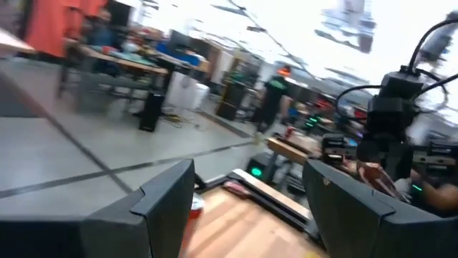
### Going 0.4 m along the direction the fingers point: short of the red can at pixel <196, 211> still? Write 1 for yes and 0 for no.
0

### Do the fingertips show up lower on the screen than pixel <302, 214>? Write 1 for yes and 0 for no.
0.

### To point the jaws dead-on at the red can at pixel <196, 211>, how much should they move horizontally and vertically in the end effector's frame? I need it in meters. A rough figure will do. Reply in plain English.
The alignment correction needed for the red can at pixel <196, 211> in the gripper frame is 0.07 m left and 0.23 m down.

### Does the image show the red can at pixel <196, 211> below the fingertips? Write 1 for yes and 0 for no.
1.

